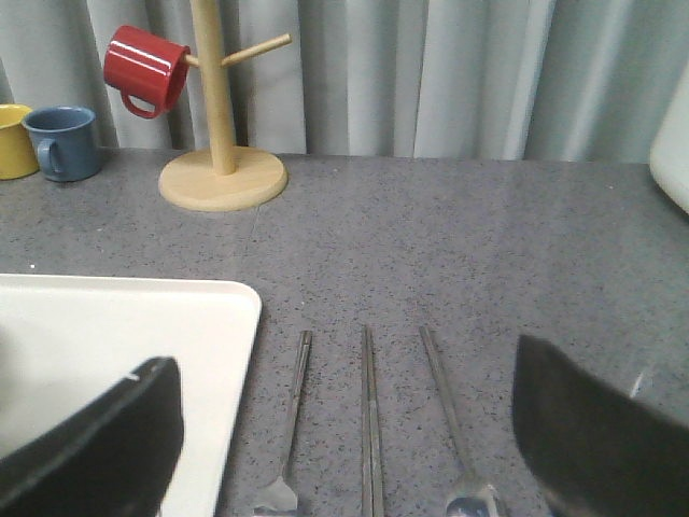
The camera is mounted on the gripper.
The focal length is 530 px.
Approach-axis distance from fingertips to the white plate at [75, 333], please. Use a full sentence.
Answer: In the gripper's forward direction, the gap from the tips to the white plate at [75, 333] measures 0.270 m.
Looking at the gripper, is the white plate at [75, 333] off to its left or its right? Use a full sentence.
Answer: With respect to the fingers, the white plate at [75, 333] is located on the left.
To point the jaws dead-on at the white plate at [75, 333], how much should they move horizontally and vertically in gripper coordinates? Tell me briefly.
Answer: It's 0.214 m left and 0.141 m down.
